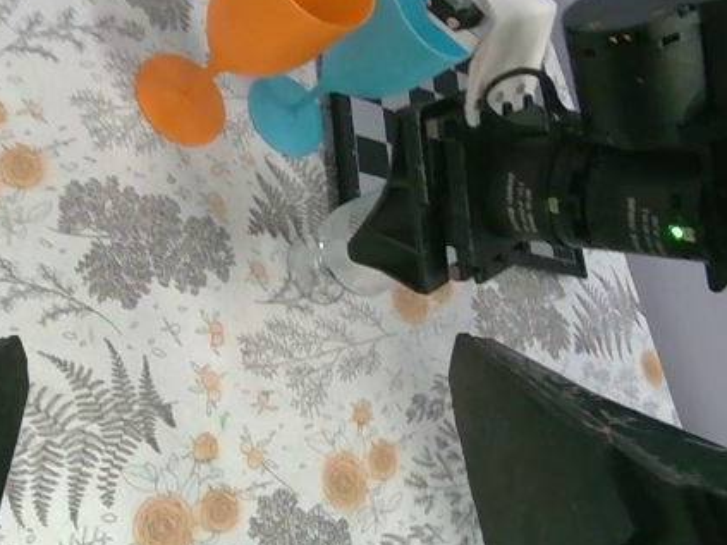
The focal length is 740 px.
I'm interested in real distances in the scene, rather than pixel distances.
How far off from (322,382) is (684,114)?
32.3 centimetres

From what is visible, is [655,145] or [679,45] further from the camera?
[655,145]

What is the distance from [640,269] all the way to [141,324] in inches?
25.39

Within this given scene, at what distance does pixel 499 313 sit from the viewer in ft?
2.34

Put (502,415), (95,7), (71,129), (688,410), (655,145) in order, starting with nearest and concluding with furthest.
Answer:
(502,415) → (655,145) → (71,129) → (95,7) → (688,410)

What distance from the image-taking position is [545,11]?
0.37 meters

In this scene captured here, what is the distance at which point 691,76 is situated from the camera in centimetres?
29.3

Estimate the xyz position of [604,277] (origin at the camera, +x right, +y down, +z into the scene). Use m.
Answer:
(0.259, 0.005, 0.856)

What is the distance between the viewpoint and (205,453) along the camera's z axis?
0.47 metres

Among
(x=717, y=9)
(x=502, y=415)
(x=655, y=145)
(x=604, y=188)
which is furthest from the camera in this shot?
(x=604, y=188)

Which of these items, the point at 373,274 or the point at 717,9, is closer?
the point at 717,9

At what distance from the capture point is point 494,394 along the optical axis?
0.426 feet

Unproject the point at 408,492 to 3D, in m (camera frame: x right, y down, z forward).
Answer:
(0.032, 0.167, 0.573)

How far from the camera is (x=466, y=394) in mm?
145

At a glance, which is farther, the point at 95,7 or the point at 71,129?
the point at 95,7

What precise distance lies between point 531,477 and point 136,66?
480 millimetres

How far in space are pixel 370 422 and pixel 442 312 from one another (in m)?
0.14

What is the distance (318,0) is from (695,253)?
0.27 metres

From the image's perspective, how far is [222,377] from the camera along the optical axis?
1.610 feet

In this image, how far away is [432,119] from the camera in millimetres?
373

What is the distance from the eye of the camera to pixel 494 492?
0.13 metres

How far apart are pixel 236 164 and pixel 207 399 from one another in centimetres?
18.1

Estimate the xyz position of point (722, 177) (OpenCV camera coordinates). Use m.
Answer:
(0.140, -0.038, 0.314)
